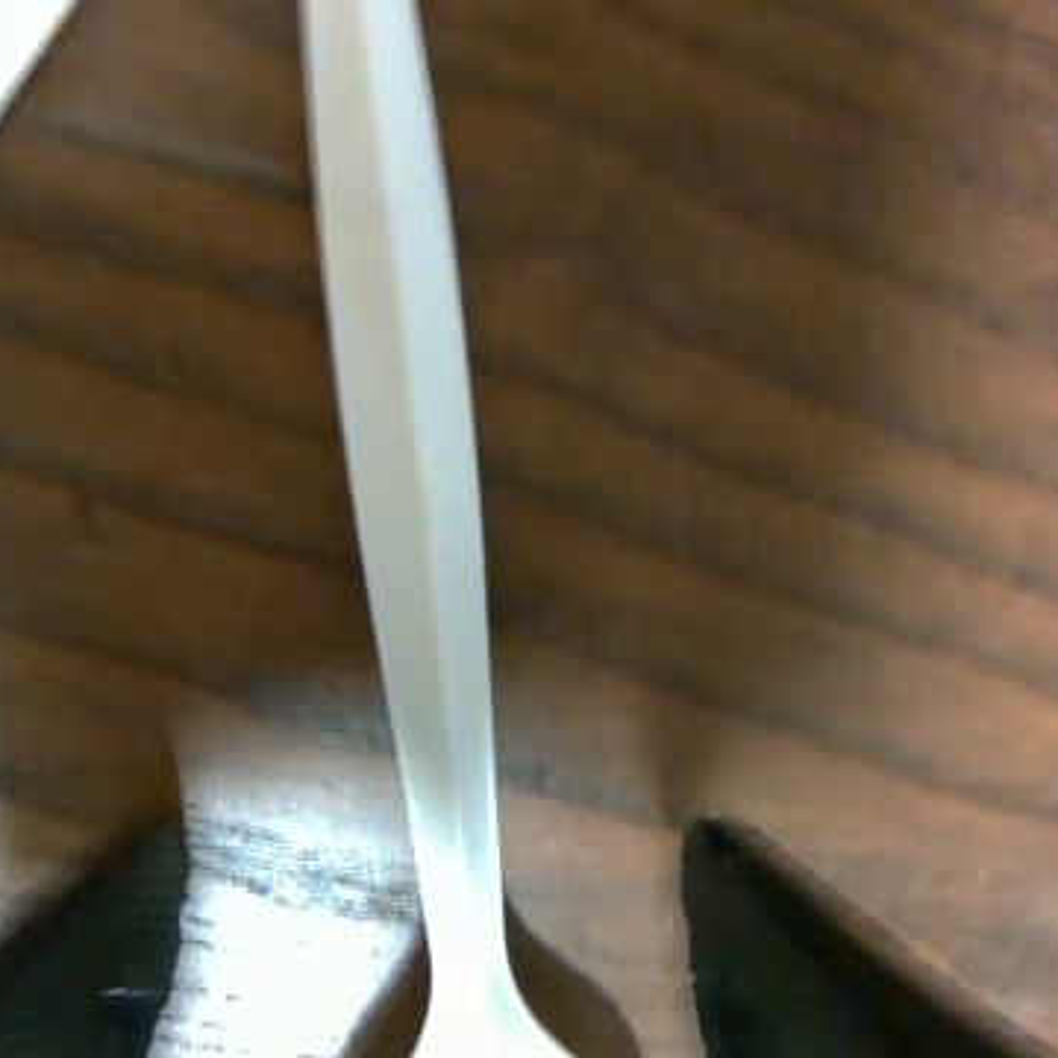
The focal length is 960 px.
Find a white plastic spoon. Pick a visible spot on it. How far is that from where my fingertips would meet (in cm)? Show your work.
Where the fingertips would meet: at (411, 868), depth ≈ 9.5 cm
White plastic spoon: at (392, 280), depth ≈ 8.4 cm
Ahead = object depth − fingertip depth = 8.4 − 9.5 = -1.1 cm
Right of the fingertips ≈ -0.2 cm
Down from the fingertips ≈ -5.6 cm
Distance = √(ahead² + right² + down²) = √((-1.1)² + (-0.2)² + (-5.6)²) = 5.7 cm
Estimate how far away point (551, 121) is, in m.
0.083
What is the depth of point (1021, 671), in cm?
10.5
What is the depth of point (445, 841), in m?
0.100
